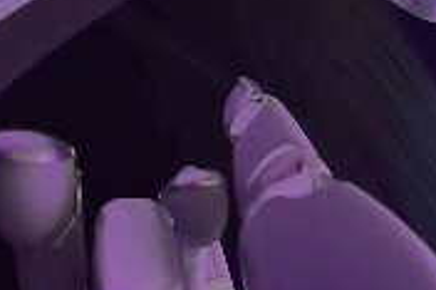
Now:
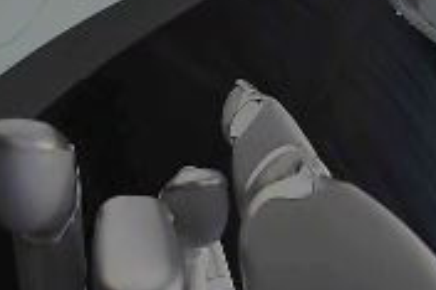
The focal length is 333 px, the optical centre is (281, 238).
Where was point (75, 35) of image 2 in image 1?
[41, 7]
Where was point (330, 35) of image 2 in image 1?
[310, 13]
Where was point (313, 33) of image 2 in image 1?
[292, 10]
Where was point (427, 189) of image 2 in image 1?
[406, 168]
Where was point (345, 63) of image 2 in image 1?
[324, 41]
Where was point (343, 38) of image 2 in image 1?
[322, 16]
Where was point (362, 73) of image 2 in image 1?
[342, 51]
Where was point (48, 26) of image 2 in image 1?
out of view
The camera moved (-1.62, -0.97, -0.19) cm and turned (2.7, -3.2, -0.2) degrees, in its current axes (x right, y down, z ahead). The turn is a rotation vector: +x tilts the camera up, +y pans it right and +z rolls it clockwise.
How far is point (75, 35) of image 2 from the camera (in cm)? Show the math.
In image 1: (41, 7)
Lens distortion: too large to triangulate
Depth ≈ 24.7 cm
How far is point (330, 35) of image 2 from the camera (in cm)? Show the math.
In image 1: (310, 13)
Lens distortion: too large to triangulate
Depth ≈ 147.3 cm
